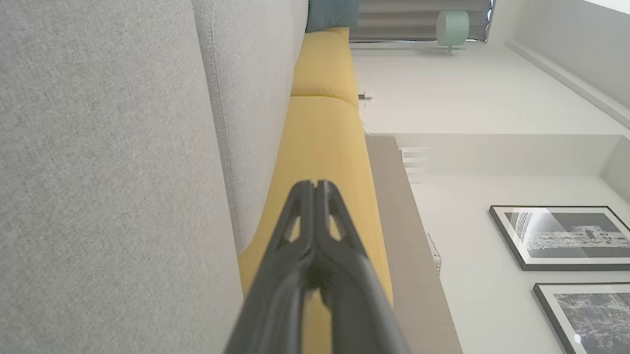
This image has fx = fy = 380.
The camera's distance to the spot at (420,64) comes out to 315 cm.
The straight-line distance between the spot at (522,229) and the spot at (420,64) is 179 cm.
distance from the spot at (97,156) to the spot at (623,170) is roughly 262 cm
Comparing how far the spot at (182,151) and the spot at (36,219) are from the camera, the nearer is the spot at (36,219).
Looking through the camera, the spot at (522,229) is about 183 cm away.
